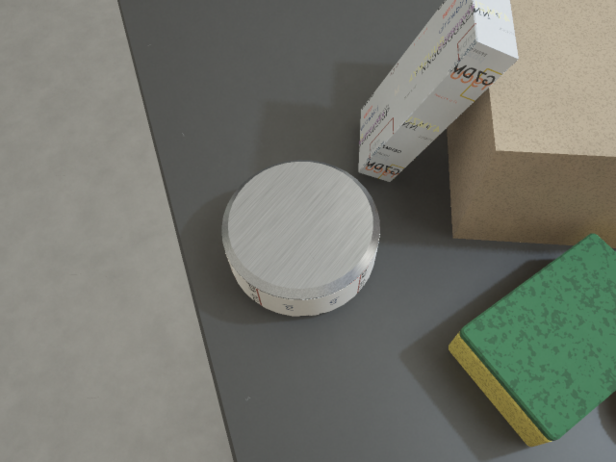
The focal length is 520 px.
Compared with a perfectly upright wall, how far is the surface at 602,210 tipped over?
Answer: About 0°
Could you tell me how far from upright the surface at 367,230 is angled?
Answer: About 89°
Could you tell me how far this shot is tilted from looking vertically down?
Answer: About 28°
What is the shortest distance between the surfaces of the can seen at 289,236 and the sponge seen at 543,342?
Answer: About 0.055 m
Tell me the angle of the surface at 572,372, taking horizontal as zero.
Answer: About 0°
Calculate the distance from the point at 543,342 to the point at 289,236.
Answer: About 0.133 m
